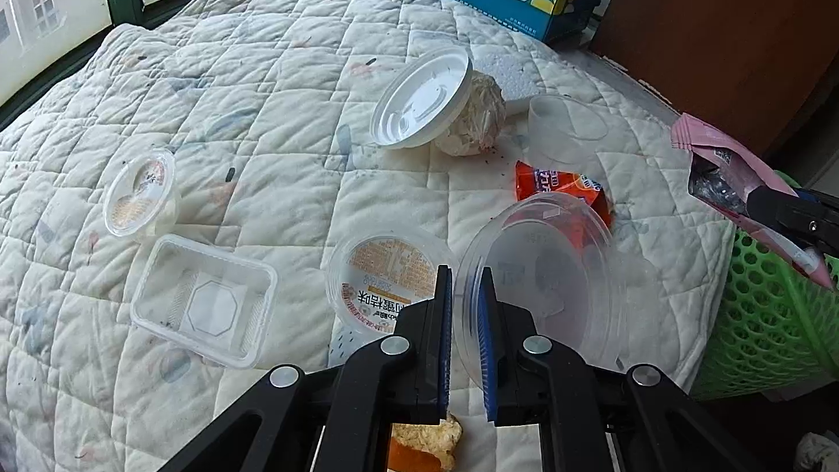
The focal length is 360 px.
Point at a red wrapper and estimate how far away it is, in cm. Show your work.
Location: (529, 179)
Edges: (515, 176), (608, 205)
Apparent span = √((608 - 515)² + (205 - 176)²) = 97 px
True span ≈ 7.4 cm
Distance from the camera = focal length · true span / apparent span = 360 · 7.4 / 97 = 27.5 cm
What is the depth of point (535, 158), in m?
0.299
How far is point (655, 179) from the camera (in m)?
0.318
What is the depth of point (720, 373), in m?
0.283
